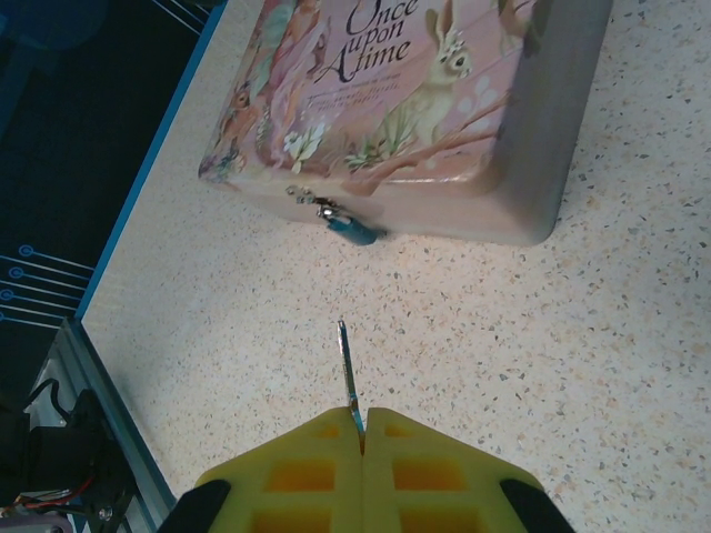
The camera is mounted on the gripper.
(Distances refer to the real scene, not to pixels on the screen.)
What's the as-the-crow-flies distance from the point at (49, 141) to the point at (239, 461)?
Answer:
74.2 cm or so.
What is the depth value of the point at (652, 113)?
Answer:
Depth: 21.6 cm.
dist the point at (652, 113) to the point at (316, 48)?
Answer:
~19.7 cm
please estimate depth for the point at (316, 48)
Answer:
Depth: 27.9 cm.
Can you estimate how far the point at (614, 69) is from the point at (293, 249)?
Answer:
Around 25.4 cm, point to point.
